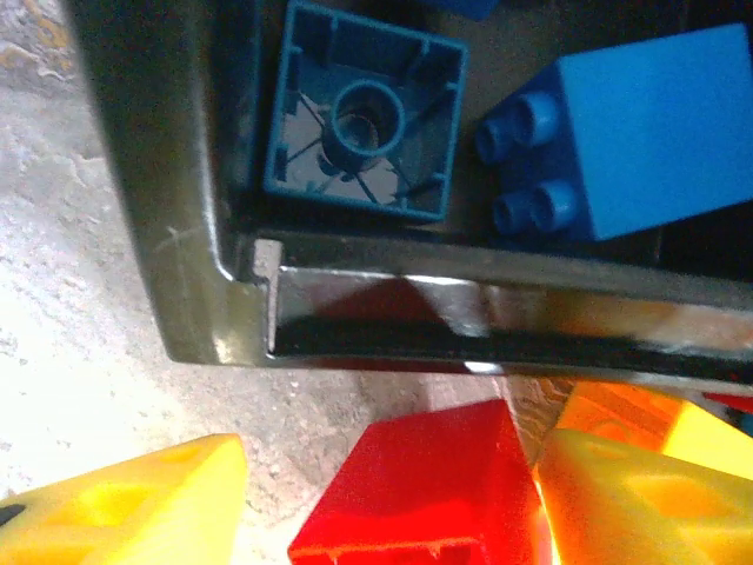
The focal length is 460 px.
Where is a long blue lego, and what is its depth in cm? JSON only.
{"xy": [628, 138], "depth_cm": 7.9}
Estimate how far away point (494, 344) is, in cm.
7.7
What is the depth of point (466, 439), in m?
0.091
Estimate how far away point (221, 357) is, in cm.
6.7
